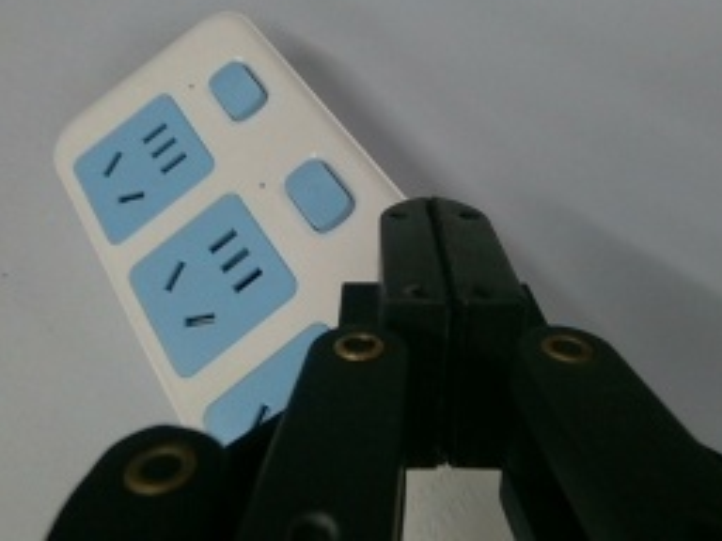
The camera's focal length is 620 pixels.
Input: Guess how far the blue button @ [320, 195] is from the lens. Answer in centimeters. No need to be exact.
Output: About 15 cm.
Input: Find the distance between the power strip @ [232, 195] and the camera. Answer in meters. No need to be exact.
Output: Approximately 0.15 m.
